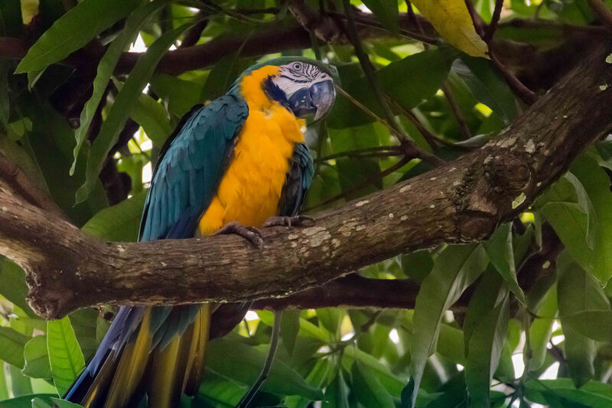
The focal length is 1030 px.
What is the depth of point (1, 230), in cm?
107.7
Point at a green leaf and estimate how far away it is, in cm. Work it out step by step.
Pixel: (125, 107)
Edge pixels: (76, 197), (183, 24)
Span in pixels = sqrt((183 - 76)^2 + (197 - 24)^2) = 203 px
Actual span ≈ 27.0 cm
Distance from the camera = focal length * actual span / span in pixels = 1030 * 27.0 / 203 = 137.0 cm
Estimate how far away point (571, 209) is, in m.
1.39
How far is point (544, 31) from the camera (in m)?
1.55
